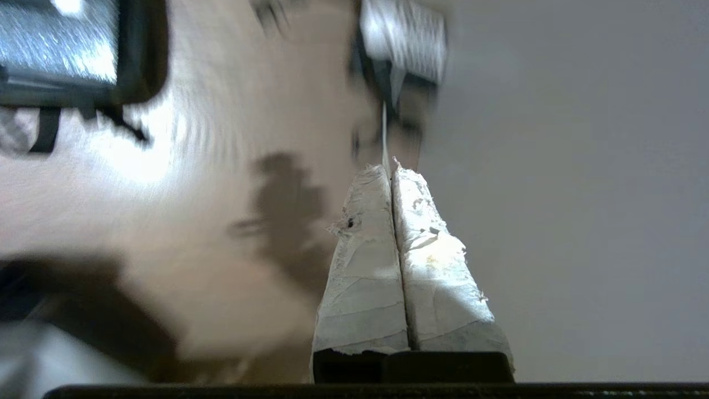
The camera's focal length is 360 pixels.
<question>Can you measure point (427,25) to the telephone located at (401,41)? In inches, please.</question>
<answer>~3.4 inches</answer>
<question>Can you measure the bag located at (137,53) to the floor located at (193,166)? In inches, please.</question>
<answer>~9.1 inches</answer>
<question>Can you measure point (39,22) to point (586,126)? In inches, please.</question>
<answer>~28.8 inches</answer>
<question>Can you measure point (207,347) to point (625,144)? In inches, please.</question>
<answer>~31.6 inches</answer>
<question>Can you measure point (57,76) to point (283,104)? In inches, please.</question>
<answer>~14.1 inches</answer>
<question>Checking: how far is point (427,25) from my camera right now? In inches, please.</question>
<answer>Looks like 31.1 inches.</answer>
